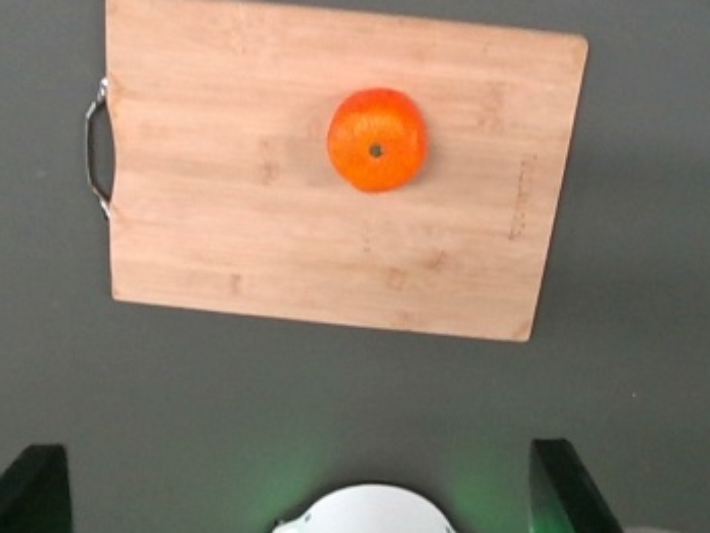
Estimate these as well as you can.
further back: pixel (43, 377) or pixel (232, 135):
pixel (43, 377)
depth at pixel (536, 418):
67.4 centimeters
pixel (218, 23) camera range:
52.8 centimeters
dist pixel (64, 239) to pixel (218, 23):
21.6 centimeters
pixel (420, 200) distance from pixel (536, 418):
22.4 centimeters
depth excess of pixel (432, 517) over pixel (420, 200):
13.9 centimeters
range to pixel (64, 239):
61.6 centimeters
